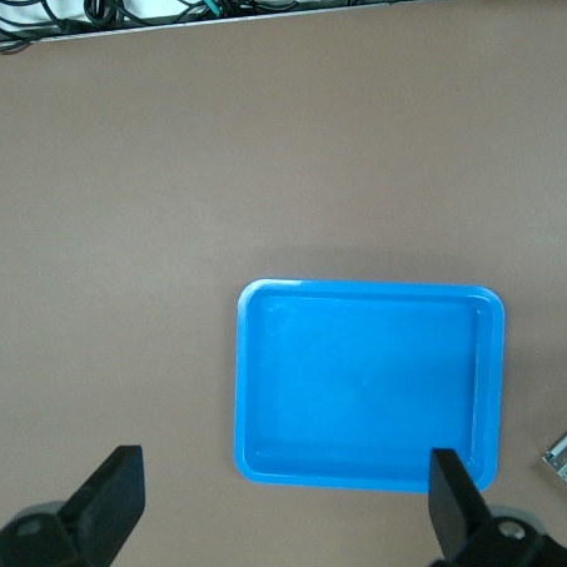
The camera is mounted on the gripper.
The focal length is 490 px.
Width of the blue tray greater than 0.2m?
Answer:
yes
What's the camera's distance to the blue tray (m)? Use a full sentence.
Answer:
The blue tray appears at a camera distance of 0.638m.
